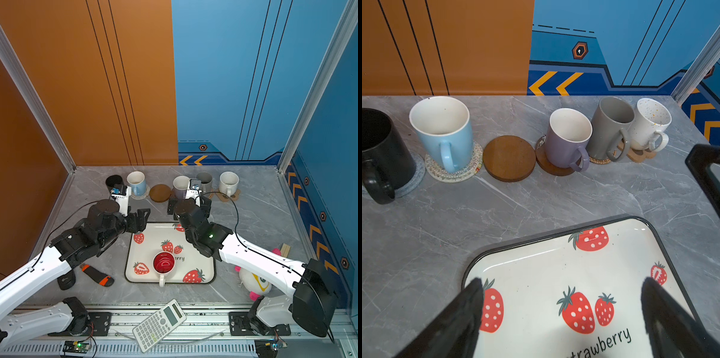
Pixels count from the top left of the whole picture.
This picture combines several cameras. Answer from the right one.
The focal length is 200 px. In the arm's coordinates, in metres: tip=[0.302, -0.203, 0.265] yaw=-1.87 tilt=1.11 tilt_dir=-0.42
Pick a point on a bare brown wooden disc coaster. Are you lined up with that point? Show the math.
Bare brown wooden disc coaster: pixel (508, 158)
Going straight down, the gripper lands at: (518, 320)
Error right in the image ≈ -0.055 m
Error up in the image ≈ 0.262 m
Image right, in the arm's axes = (cos(yaw), sin(yaw)) = (cos(-1.87), sin(-1.87)) = (-0.295, -0.956)
Image up, in the arm's axes = (-sin(yaw), cos(yaw)) = (0.956, -0.295)
Move = error right · image right + error up · image up = -0.055 · (-0.295, -0.956) + 0.262 · (0.956, -0.295) = (0.267, -0.025) m
Goal = tip + move = (0.302, -0.203) + (0.267, -0.025) = (0.569, -0.228) m
Length of the move = √(0.267² + (-0.025)²) = 0.268 m
Lined up (within 0.02 m)? 0.268 ≥ 0.02, so no
